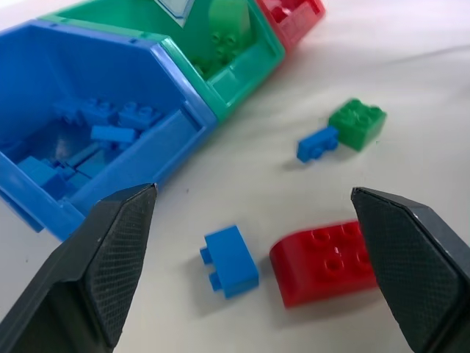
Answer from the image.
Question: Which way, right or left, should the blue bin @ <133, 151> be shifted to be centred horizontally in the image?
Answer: right

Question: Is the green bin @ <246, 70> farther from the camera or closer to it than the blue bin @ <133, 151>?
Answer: farther

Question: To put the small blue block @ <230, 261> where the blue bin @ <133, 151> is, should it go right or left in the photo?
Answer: left

